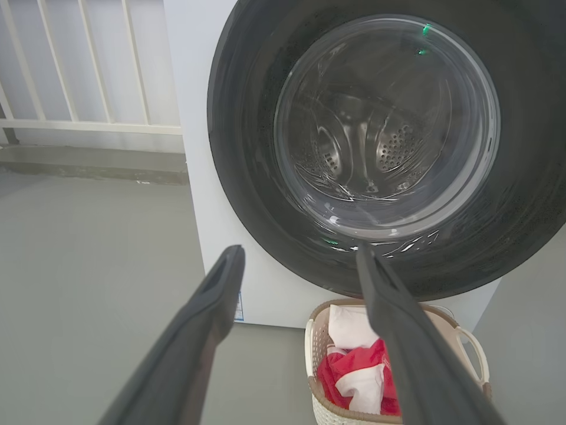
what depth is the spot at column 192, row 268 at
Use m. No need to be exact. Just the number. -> 0.93
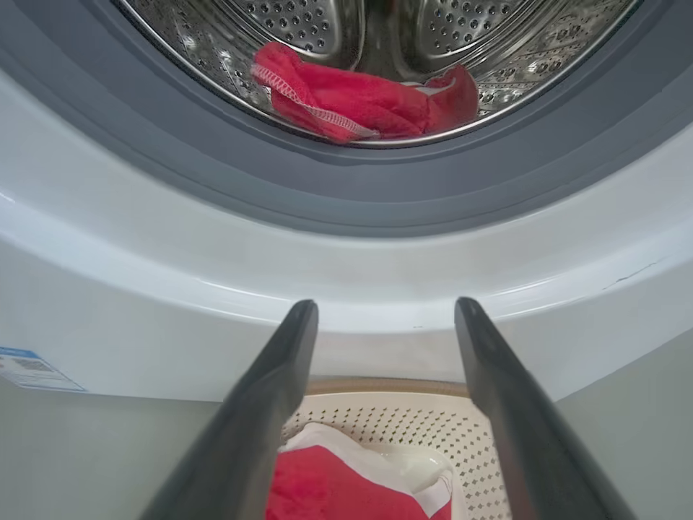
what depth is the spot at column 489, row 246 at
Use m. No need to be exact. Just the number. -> 0.23
